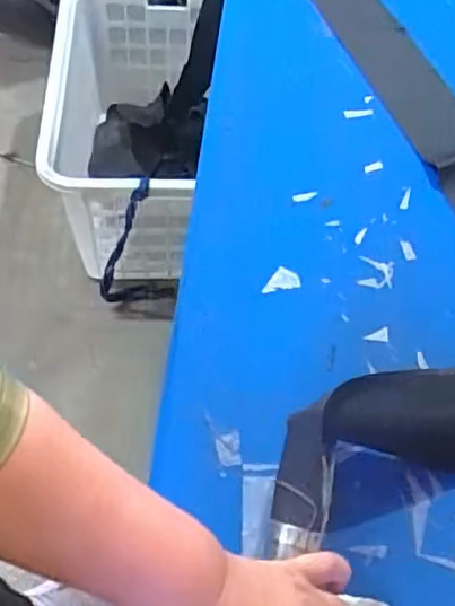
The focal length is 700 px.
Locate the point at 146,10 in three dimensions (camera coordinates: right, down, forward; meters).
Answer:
(-0.198, -0.713, 1.720)

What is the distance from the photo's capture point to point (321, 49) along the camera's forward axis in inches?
35.32

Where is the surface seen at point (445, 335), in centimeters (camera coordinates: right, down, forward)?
(19.7, 3.0, 63.0)

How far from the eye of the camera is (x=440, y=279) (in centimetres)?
66.9

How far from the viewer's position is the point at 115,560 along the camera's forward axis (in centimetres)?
36.0

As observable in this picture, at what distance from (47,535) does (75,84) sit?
1.595 m

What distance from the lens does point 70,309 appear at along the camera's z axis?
1592 mm

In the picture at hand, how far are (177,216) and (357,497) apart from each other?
94.0 cm

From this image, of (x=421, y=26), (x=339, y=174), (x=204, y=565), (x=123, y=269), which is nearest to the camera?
(x=204, y=565)

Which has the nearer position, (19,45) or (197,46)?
(197,46)

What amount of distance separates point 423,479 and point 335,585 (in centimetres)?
12.8

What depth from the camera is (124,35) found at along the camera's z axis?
1761mm

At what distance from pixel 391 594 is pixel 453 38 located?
74.3 centimetres

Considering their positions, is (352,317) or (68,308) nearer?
(352,317)

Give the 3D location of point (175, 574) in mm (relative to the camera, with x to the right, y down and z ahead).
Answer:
(-27, 142, 370)

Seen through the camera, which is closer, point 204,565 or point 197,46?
point 204,565

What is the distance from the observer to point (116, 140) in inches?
72.37

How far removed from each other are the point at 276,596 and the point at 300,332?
0.273 meters

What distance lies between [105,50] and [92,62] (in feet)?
0.227

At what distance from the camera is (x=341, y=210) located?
2.332ft

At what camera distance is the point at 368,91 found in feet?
2.698

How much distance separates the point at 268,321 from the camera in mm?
637

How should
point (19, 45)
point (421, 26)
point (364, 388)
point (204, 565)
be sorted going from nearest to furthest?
point (204, 565)
point (364, 388)
point (421, 26)
point (19, 45)
